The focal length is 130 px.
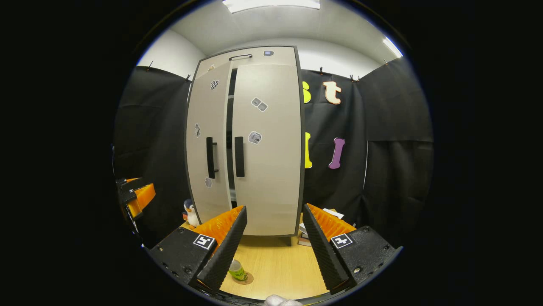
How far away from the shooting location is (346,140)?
0.989 meters

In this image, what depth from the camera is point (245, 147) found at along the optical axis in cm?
42.2

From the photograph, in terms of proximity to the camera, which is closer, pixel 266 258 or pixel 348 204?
pixel 266 258

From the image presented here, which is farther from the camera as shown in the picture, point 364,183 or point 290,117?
point 364,183

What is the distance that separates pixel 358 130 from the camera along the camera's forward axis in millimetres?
940

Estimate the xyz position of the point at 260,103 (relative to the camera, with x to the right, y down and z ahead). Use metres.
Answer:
(-0.040, -0.235, 0.397)

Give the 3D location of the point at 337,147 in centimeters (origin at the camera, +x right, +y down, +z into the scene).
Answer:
(56.5, -15.6, 99.5)

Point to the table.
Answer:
(275, 263)

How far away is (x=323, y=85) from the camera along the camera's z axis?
88.4 cm

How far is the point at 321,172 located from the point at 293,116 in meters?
0.764

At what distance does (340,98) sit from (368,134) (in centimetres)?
46.5

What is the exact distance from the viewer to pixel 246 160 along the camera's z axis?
1.416ft

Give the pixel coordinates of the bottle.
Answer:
(236,269)

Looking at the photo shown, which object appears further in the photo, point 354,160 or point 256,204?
point 354,160

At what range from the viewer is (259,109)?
1.317ft

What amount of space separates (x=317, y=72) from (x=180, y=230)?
1.432 m

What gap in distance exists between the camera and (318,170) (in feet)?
3.394

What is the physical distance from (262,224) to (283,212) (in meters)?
0.114

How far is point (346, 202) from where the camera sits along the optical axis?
108.1 cm

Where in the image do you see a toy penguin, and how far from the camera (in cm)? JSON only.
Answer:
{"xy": [191, 212], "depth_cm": 63.6}
